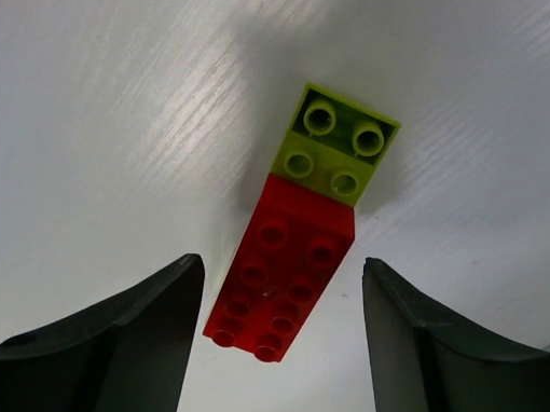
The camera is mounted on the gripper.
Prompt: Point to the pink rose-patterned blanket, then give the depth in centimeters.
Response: I can't answer that: there isn't a pink rose-patterned blanket in the photo.

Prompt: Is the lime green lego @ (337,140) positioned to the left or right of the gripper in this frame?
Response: right

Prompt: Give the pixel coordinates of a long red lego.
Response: (284,279)

